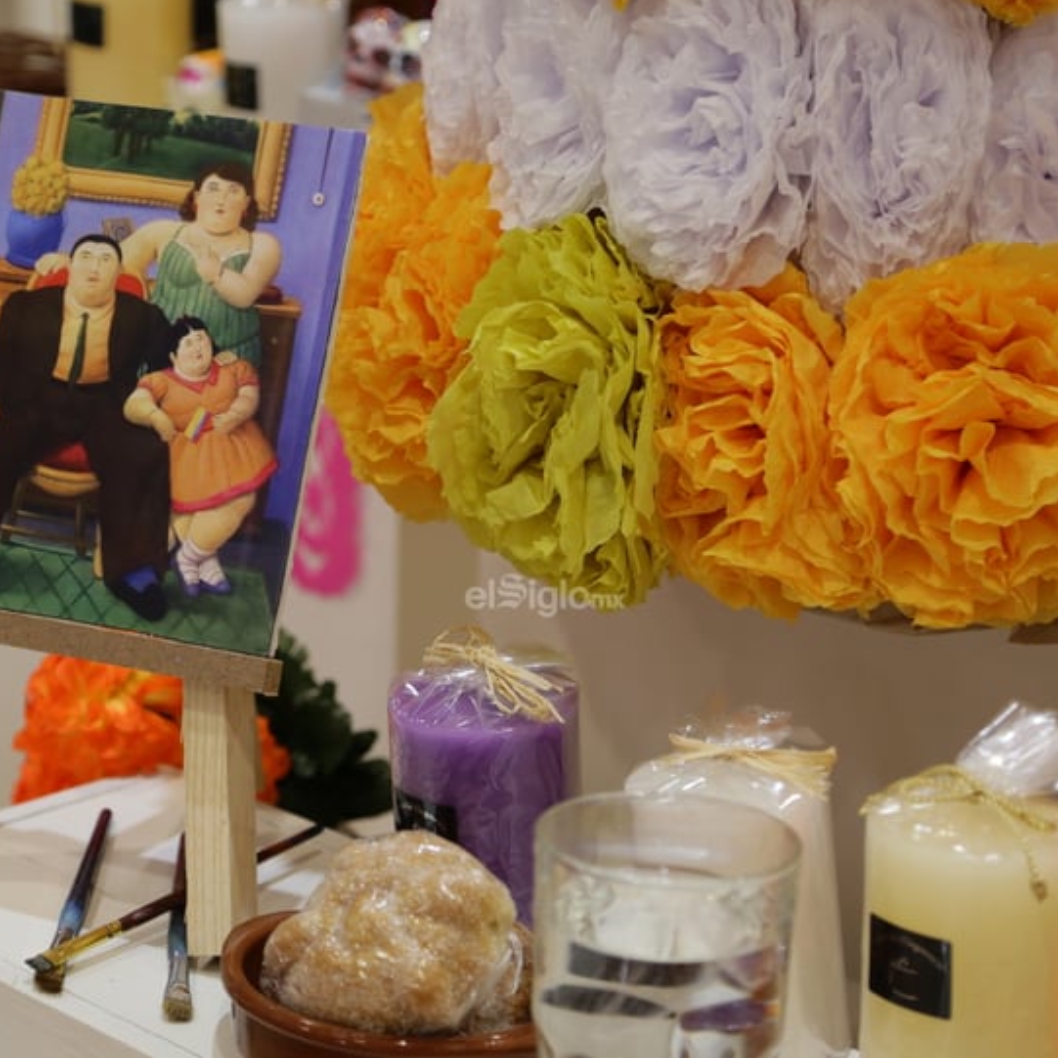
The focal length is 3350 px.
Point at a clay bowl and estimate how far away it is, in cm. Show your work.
Position in the image: (321, 1035)
Edge pixels: (220, 976), (532, 1051)
Apparent size = √((532 - 220)² + (1051 - 976)²) = 321 px
Actual size ≈ 10.9 cm
Distance = focal length × actual size / apparent size = 3350 × 10.9 / 321 = 113.8 cm
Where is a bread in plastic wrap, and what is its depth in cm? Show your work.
Position in the image: (403, 943)
Edge pixels: (266, 941), (530, 945)
Apparent size = √((530 - 266)² + (945 - 941)²) = 264 px
Actual size ≈ 8.9 cm
Distance = focal length × actual size / apparent size = 3350 × 8.9 / 264 = 112.9 cm
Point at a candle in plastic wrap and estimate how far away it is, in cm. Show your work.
Position in the image: (485, 753)
Edge pixels: (470, 628), (525, 922)
Apparent size = √((525 - 470)² + (922 - 628)²) = 299 px
Actual size ≈ 11.1 cm
Distance = focal length × actual size / apparent size = 3350 × 11.1 / 299 = 124.4 cm
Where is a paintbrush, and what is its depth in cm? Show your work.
Position in the image: (151, 912)
Edge pixels: (30, 967), (319, 826)
Apparent size = √((319 - 30)² + (967 - 826)²) = 322 px
Actual size ≈ 12.0 cm
Distance = focal length × actual size / apparent size = 3350 × 12.0 / 322 = 124.8 cm
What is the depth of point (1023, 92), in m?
1.14
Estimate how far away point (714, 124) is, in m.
1.15
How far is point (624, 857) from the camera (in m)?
1.05
